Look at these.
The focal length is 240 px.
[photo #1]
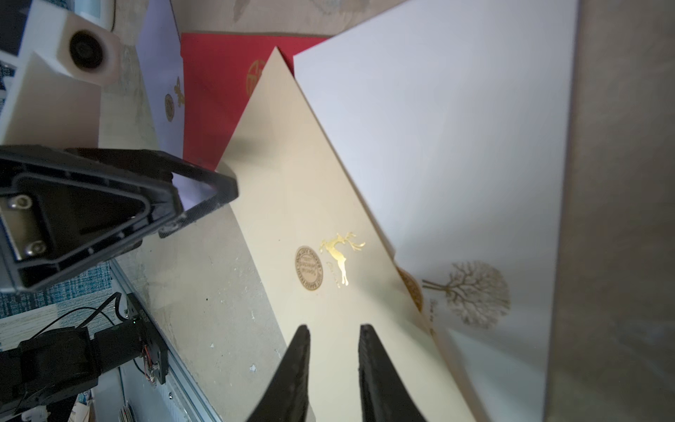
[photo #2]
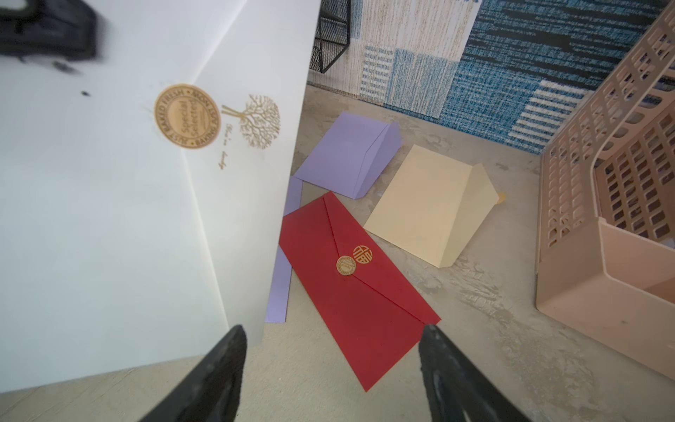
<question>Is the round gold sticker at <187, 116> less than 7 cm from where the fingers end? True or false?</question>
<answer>false</answer>
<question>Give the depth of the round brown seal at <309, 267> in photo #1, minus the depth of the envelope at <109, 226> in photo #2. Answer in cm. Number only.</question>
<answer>4.6</answer>
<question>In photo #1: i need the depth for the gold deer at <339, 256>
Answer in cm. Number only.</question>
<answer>12.9</answer>
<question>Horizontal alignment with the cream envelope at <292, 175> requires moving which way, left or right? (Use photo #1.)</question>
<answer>left</answer>
